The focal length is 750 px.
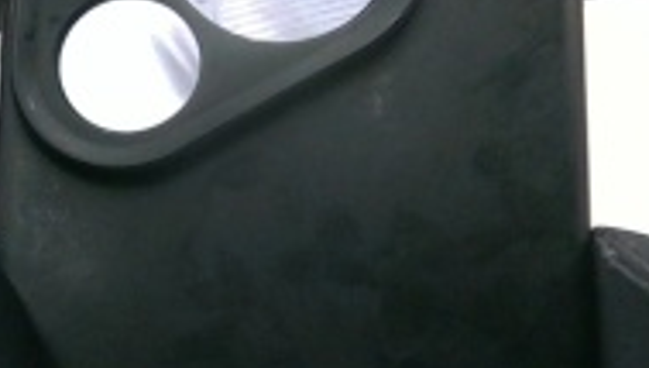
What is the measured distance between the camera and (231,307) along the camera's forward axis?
0.081m

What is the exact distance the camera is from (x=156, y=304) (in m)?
0.080

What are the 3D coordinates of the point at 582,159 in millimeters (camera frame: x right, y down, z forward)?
(29, -3, 90)

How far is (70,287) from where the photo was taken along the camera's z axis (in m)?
0.079

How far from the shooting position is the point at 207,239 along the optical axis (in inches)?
3.19

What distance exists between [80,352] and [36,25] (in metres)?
0.038

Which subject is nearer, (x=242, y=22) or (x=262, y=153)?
(x=262, y=153)

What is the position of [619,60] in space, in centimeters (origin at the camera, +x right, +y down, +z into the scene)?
(11.6, -4.9, 32.1)

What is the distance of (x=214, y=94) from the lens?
0.273ft

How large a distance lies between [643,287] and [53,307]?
62 mm

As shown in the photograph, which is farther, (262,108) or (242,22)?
(242,22)

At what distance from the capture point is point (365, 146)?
0.085m

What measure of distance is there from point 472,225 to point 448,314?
10mm

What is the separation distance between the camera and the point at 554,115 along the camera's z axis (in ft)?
0.293

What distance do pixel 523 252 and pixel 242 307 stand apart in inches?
1.25

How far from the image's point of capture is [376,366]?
0.082m

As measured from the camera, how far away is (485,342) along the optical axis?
0.084 meters

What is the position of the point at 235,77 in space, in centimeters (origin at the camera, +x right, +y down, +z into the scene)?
(-1.0, -1.2, 8.4)

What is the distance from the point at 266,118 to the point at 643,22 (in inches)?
12.02

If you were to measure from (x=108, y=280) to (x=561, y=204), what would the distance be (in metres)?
0.051
